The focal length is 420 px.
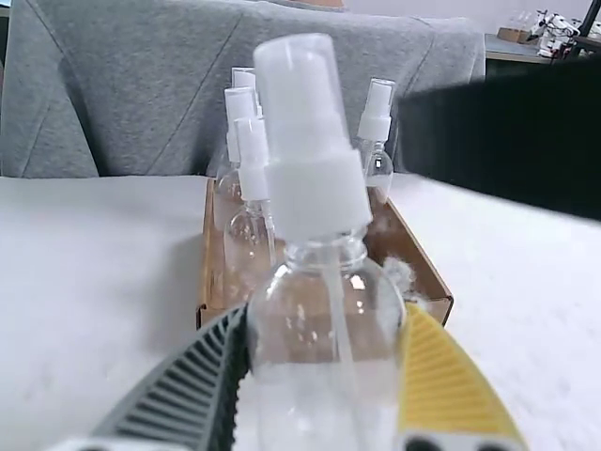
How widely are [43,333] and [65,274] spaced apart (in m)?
0.067

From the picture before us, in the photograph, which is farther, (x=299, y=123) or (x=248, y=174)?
(x=248, y=174)

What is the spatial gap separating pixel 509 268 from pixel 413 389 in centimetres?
37.3

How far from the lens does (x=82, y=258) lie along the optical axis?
378 millimetres

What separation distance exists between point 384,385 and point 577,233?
492 mm

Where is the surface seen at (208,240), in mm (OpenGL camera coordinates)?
(-72, -10, -326)

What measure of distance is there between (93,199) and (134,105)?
113 mm

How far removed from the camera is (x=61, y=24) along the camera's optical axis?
413 mm

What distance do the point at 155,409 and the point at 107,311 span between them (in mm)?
273

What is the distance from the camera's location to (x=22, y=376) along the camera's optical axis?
0.891 feet

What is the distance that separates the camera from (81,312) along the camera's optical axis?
1.058 ft

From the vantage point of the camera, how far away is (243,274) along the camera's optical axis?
27.7 cm

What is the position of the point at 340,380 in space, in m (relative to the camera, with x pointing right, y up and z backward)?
(0.010, -0.039, -0.109)

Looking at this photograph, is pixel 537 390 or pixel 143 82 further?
pixel 143 82

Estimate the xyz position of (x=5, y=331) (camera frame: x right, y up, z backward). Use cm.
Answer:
(-21.1, -7.4, -30.1)

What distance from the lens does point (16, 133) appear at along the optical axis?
0.468 metres

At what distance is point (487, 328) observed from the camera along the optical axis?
1.147 feet

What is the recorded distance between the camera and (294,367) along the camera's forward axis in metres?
0.109

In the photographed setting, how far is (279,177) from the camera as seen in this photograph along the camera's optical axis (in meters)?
0.098

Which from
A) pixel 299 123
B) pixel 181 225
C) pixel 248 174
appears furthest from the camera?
pixel 181 225

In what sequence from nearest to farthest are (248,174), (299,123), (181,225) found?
(299,123), (248,174), (181,225)

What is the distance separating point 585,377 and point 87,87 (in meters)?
0.532

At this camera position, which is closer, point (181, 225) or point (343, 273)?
point (343, 273)
